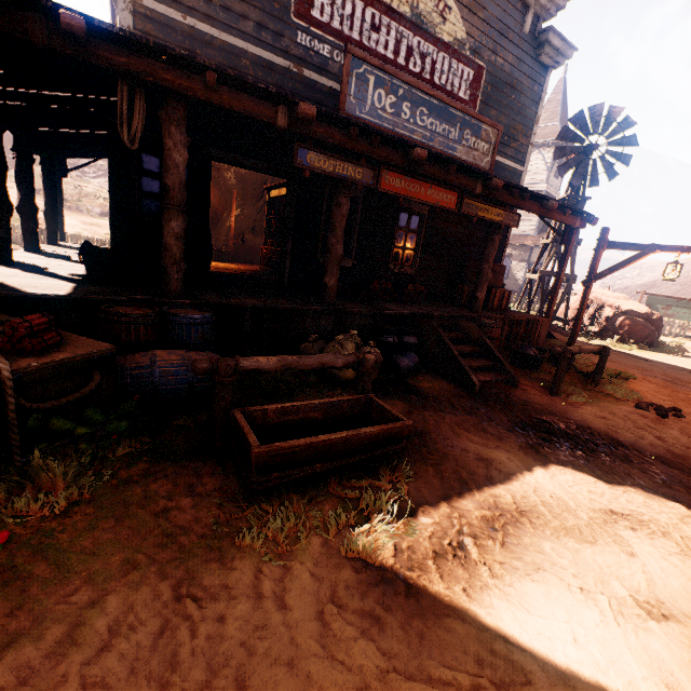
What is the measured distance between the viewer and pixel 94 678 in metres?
1.51

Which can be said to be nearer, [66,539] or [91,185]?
[66,539]

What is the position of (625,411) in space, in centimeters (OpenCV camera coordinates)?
(487, 115, 600)

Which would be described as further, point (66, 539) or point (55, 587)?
point (66, 539)

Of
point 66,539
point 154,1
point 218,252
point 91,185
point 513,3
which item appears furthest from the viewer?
point 91,185

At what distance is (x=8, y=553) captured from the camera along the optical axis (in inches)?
78.5

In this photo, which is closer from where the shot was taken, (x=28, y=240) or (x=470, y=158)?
(x=470, y=158)

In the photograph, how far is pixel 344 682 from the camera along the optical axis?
1.63m

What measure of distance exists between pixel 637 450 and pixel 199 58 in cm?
711

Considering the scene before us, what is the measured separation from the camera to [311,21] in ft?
20.5

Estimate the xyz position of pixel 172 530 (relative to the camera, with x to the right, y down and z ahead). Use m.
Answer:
(-1.15, 1.23, 2.30)

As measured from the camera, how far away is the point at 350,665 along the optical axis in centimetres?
170

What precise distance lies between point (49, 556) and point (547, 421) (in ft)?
18.5

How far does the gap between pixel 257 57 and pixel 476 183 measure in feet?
14.7

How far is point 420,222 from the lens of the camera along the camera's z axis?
8.83m

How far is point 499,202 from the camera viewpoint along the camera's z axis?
728cm

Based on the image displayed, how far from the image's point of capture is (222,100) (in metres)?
4.16

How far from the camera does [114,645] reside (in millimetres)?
1631

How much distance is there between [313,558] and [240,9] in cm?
783

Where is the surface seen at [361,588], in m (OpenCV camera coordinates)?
(0.10, 1.48, 2.10)

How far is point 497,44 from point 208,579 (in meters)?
11.7

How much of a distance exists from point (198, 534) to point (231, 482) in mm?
461

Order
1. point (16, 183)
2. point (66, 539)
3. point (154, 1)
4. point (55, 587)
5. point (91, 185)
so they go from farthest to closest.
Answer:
1. point (91, 185)
2. point (16, 183)
3. point (154, 1)
4. point (66, 539)
5. point (55, 587)
